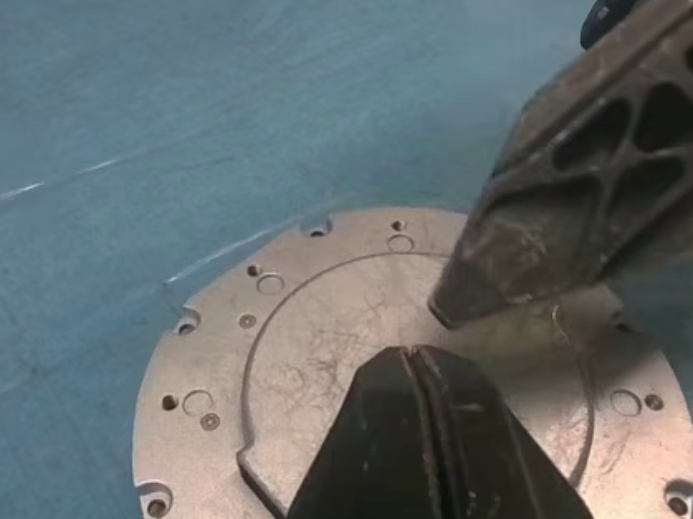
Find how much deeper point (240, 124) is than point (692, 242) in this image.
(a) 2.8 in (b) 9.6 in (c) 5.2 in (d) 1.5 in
(c) 5.2 in
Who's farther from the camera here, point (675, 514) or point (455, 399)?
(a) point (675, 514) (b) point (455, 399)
(a) point (675, 514)
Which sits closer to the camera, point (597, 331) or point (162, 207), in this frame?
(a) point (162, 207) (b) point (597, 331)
(b) point (597, 331)
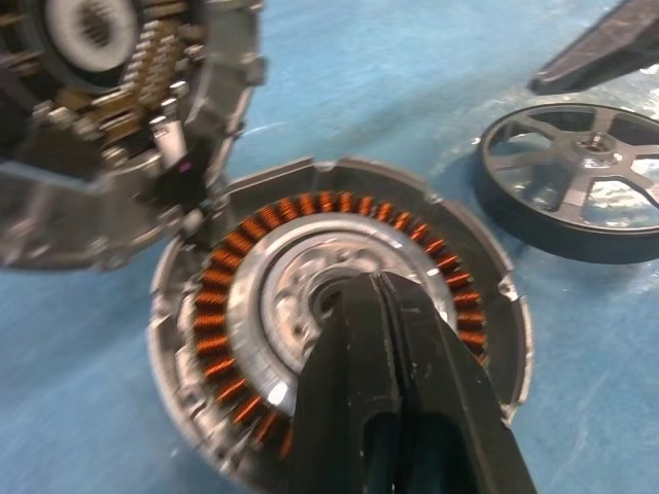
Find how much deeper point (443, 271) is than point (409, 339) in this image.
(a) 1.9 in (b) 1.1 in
(a) 1.9 in
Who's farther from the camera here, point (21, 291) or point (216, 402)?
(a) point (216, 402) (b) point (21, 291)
(b) point (21, 291)
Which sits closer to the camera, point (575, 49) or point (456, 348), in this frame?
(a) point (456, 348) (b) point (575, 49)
(a) point (456, 348)
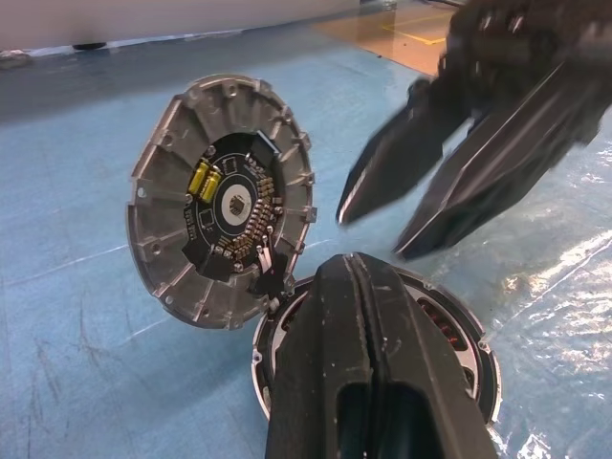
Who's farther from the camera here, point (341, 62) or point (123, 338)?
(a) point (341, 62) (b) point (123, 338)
(a) point (341, 62)
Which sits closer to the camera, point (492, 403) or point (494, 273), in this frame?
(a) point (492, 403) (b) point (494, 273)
(a) point (492, 403)
